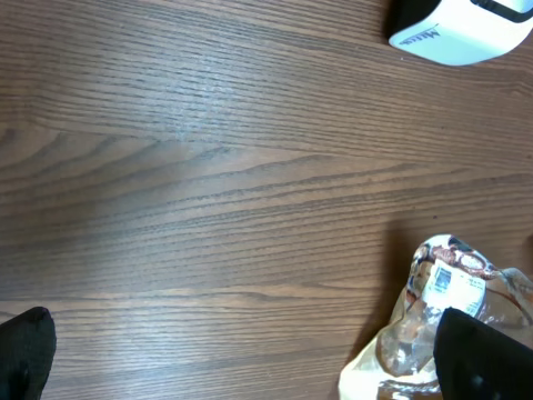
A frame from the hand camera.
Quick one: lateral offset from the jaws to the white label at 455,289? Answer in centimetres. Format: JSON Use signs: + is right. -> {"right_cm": 18.2}
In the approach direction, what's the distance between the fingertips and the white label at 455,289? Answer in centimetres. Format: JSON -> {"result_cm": 16.7}
